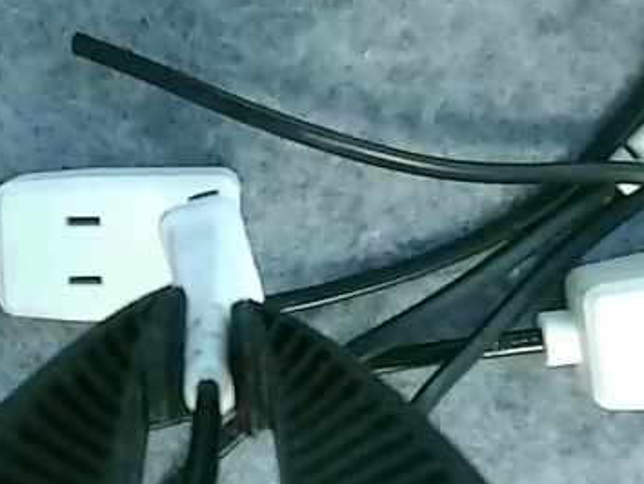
- Any socket in view? Return a boolean.
- True
- Where in the image do you see a plug, and how far from the camera (in millimetres)?
- (210, 257), 140mm
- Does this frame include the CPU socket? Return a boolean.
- False
